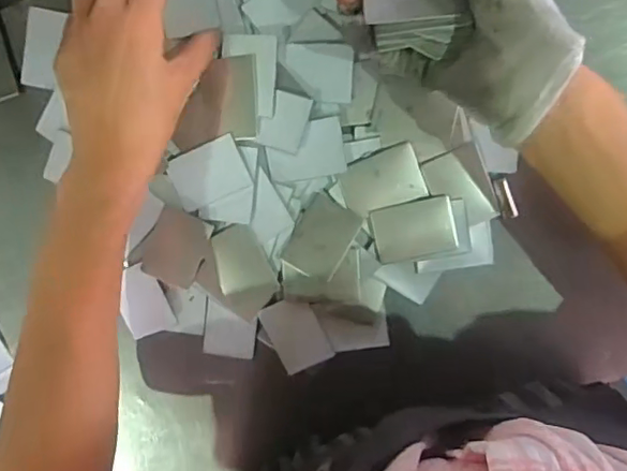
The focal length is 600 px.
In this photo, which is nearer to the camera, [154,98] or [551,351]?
[154,98]

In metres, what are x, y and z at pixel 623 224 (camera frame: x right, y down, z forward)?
(0.149, -0.005, 0.302)

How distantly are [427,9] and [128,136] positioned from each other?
164 mm

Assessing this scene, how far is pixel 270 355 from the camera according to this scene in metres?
0.395

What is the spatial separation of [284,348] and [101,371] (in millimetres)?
125

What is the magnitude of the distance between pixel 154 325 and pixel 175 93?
6.11 inches

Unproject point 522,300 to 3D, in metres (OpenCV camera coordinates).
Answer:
(0.130, 0.041, 0.387)

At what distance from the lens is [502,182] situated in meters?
0.375

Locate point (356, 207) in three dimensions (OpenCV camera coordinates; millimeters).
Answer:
(26, -17, 374)

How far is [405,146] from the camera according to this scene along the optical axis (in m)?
0.370

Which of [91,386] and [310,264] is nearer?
[91,386]

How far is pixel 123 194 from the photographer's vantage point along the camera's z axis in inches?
12.04

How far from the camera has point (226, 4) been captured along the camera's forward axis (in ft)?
1.184

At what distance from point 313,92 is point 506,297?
6.91 inches

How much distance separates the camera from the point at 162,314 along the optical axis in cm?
39.3

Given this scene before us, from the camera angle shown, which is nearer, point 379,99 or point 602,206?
point 602,206

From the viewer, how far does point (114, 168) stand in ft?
0.991

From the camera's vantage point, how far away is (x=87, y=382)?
11.76 inches

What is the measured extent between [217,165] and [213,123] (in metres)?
0.026

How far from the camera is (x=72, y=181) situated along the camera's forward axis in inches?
12.01

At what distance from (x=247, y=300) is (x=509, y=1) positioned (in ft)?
0.740
